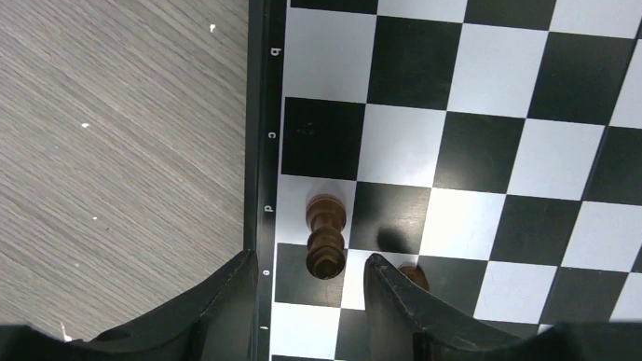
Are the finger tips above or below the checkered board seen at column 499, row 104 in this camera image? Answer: The finger tips appear below the checkered board seen at column 499, row 104 in the camera image.
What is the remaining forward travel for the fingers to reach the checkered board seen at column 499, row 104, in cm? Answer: The gripper's remaining advance to be level with the checkered board seen at column 499, row 104 is 4.8 cm.
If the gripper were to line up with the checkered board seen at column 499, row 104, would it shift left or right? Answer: To reach the checkered board seen at column 499, row 104, the hand has to go right.
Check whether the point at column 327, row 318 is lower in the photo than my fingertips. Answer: Yes.
